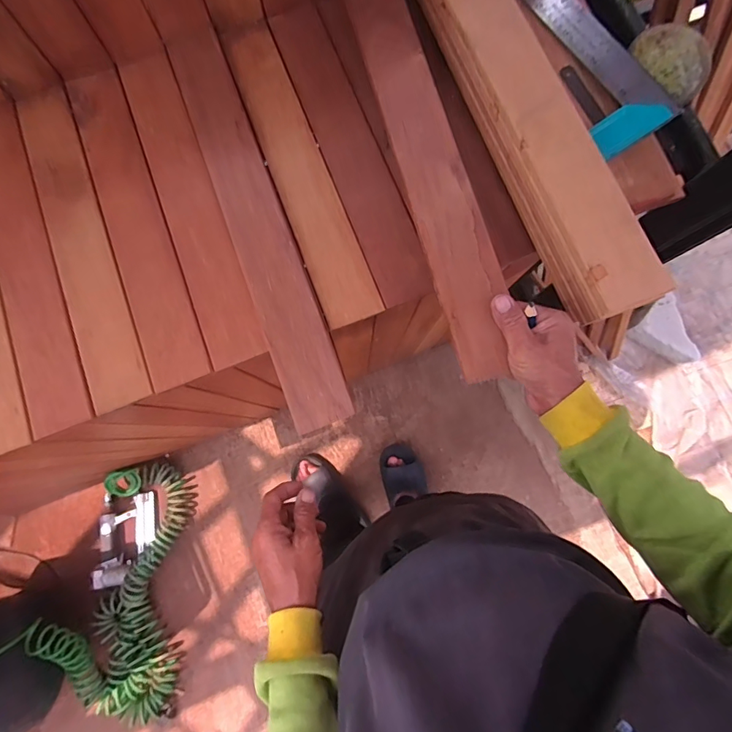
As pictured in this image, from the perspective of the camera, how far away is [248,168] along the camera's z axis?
0.494 m

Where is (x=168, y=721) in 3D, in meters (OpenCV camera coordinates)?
(-0.514, 0.918, 1.184)

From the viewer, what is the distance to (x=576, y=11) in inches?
18.67

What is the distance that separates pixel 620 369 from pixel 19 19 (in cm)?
146.0

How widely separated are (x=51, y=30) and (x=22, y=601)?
1.287m

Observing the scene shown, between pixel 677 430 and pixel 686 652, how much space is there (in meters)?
1.254

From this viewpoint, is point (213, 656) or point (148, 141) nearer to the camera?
point (148, 141)

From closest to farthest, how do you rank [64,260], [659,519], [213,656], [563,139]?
[659,519], [563,139], [64,260], [213,656]

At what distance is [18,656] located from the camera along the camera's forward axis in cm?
98.5

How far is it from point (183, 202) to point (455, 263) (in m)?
0.323

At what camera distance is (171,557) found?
1.226 metres

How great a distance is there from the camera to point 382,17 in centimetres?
46.7

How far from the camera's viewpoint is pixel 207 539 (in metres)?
1.252

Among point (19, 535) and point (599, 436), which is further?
point (19, 535)

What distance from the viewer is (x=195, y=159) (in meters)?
0.506

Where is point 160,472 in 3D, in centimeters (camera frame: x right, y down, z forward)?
(-58.2, 29.7, 124.4)

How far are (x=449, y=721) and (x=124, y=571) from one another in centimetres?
122.9

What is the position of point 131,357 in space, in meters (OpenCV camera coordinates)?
(-0.257, -0.011, 0.474)

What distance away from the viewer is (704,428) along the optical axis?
127.2cm

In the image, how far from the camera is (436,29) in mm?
493

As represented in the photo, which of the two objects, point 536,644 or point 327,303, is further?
point 327,303

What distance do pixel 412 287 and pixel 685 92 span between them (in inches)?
13.50

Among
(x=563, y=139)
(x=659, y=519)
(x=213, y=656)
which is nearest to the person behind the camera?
(x=659, y=519)
